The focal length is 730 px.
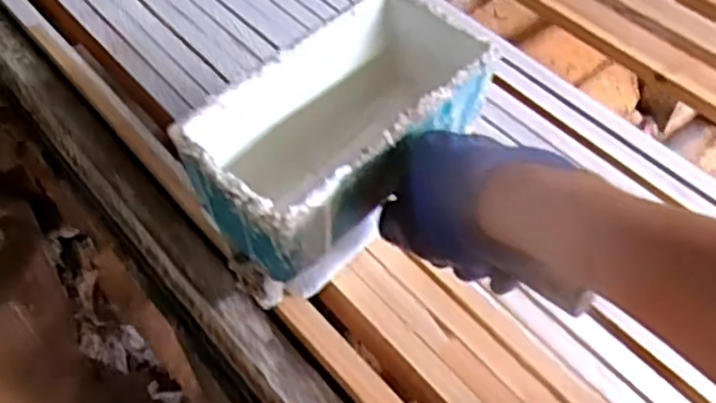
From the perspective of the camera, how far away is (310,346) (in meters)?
0.504

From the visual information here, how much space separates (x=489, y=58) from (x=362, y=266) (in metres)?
0.184

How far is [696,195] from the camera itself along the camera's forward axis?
58.8 cm

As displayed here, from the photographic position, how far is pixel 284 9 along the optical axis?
73.5 centimetres

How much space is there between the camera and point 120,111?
650 mm

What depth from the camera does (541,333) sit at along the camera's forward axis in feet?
1.637

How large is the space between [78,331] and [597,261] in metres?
1.155

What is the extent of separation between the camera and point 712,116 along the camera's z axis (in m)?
0.697

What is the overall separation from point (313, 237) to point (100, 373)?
107.8 cm

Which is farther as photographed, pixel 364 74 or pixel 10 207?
pixel 10 207

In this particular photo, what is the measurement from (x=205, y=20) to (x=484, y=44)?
1.215 feet

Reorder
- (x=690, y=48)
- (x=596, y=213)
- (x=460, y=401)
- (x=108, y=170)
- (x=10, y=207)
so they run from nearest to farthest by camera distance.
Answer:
1. (x=596, y=213)
2. (x=460, y=401)
3. (x=108, y=170)
4. (x=690, y=48)
5. (x=10, y=207)

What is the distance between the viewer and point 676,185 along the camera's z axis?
23.46 inches

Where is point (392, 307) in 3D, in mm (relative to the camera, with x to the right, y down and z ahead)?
(25, 75, 515)

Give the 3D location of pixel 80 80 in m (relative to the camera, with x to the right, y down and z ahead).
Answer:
(-0.256, -0.112, 0.675)

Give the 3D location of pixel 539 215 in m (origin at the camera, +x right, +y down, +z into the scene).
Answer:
(0.081, 0.006, 0.324)

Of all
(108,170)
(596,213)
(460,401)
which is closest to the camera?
(596,213)

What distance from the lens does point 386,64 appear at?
514 millimetres

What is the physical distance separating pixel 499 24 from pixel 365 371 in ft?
2.749

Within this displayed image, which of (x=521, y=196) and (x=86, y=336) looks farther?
(x=86, y=336)

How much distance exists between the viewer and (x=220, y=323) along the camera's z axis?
1.742 feet

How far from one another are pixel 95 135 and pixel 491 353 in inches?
15.57

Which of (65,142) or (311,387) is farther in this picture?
(65,142)
